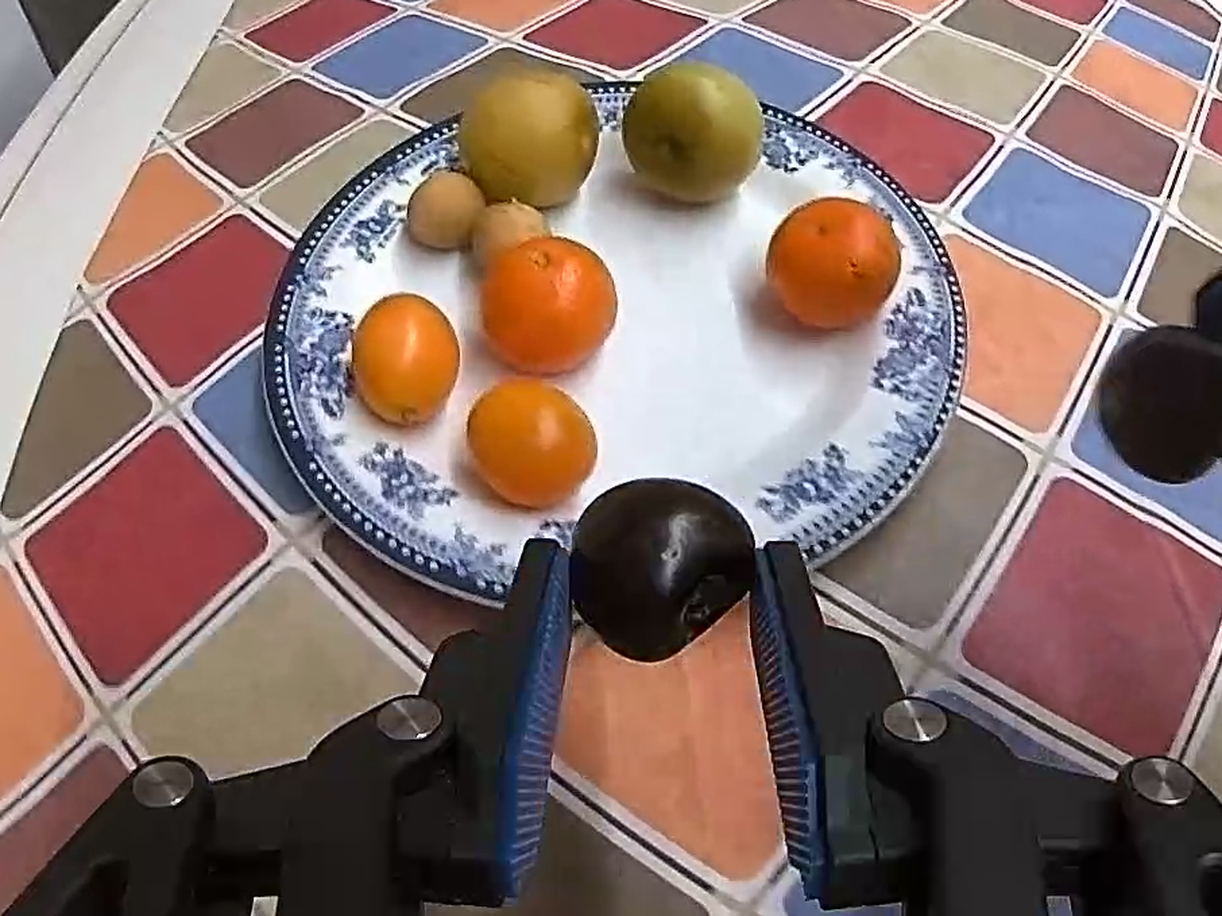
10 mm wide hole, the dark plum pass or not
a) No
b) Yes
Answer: a
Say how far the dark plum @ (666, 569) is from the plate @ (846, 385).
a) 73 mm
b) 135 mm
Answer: b
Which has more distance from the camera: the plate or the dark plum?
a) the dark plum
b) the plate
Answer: b
